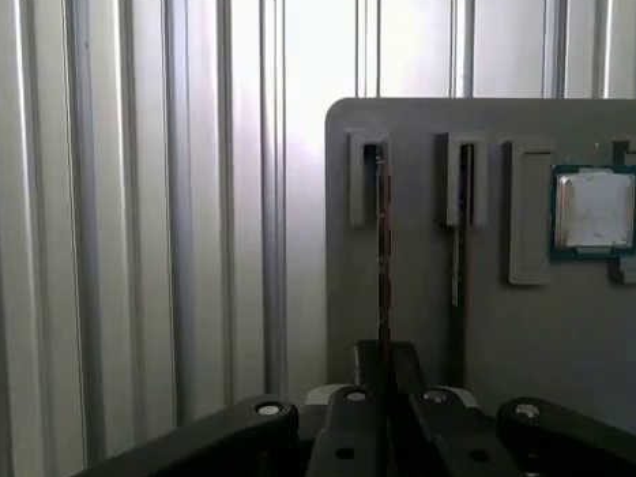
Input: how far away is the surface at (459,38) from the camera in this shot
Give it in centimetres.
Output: 21.6 centimetres
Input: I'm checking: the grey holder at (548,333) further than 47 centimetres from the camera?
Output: nope
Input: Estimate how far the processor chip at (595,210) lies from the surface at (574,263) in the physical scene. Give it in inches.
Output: 1.0 inches
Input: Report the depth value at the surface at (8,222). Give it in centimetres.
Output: 23.1 centimetres
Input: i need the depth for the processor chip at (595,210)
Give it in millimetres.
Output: 206 millimetres
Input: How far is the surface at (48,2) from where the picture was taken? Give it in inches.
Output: 8.6 inches
